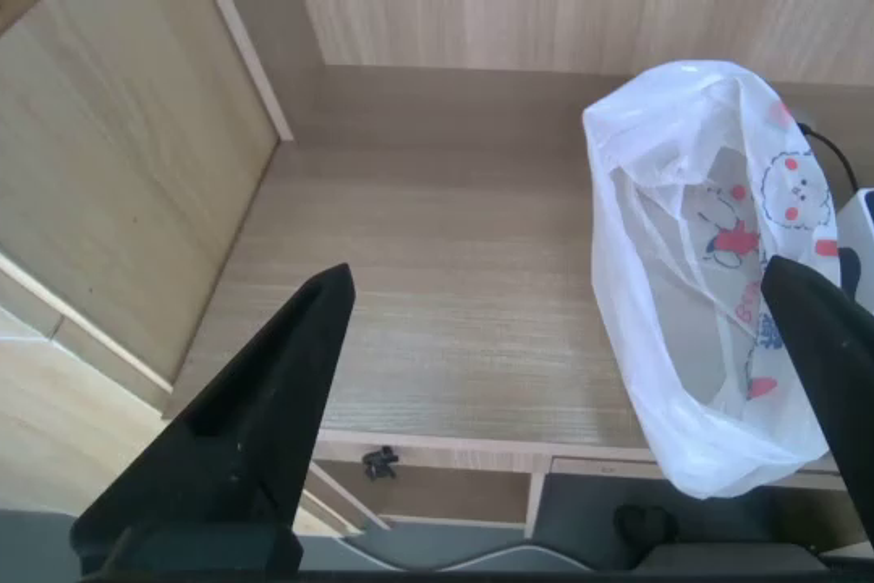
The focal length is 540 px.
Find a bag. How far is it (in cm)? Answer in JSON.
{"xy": [719, 292], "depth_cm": 46.6}
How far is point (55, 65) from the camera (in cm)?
31.2
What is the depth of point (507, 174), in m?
0.549
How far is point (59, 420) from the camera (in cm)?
46.5
